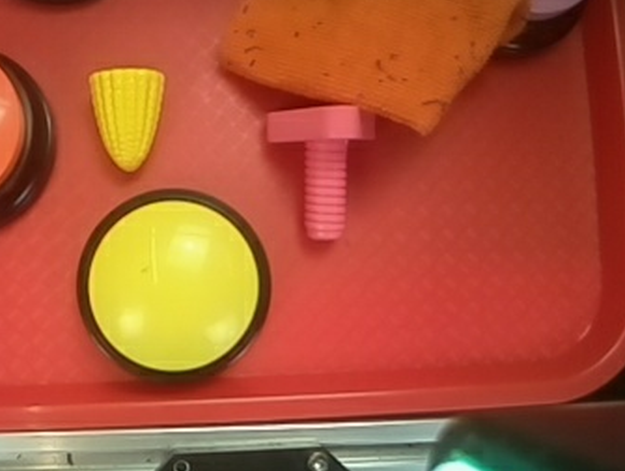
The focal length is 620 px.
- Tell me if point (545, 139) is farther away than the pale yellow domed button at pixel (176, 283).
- Yes
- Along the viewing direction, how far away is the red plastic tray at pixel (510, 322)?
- 31.1 cm
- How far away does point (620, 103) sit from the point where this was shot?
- 32.7 cm
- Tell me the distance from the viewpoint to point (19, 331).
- 26.2 cm
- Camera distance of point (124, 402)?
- 26.0 cm
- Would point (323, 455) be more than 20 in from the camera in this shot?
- No
